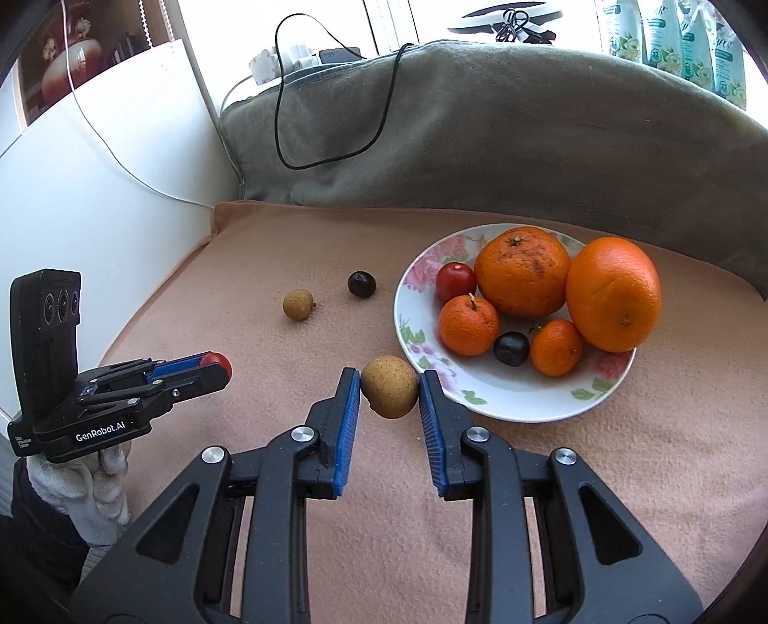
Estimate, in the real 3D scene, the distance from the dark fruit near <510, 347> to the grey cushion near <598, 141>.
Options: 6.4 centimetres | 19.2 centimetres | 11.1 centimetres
19.2 centimetres

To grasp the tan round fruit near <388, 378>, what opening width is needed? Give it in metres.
0.023 metres.

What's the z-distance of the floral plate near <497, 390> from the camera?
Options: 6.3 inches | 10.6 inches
6.3 inches

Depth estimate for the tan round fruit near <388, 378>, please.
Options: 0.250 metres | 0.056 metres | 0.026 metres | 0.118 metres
0.118 metres

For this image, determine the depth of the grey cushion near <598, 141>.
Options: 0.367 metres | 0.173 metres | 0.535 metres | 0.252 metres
0.173 metres

